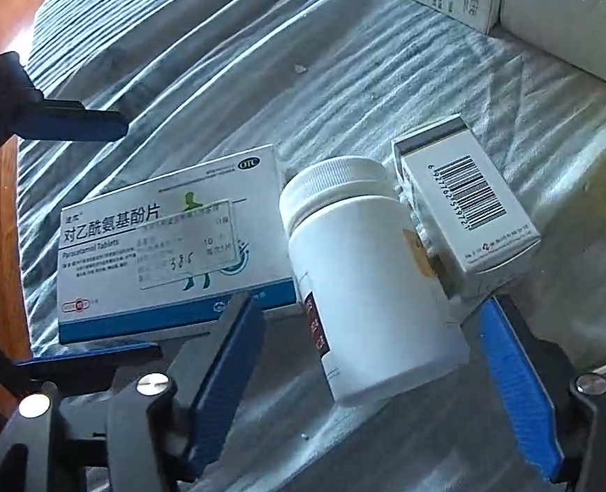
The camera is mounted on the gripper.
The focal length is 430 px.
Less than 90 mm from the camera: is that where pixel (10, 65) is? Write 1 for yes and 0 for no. 0
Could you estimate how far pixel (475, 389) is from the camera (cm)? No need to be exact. Approx. 14 cm
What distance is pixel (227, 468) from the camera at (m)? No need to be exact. Approx. 0.16 m
